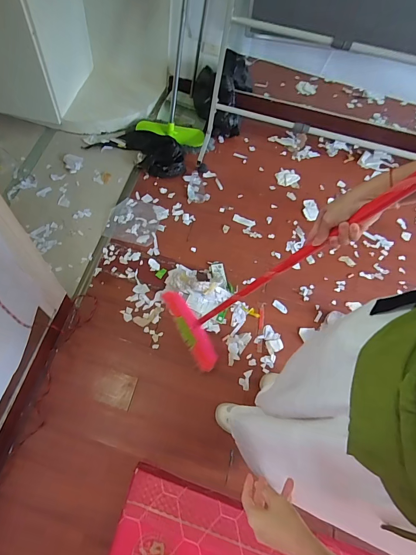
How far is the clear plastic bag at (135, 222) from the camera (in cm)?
156.4
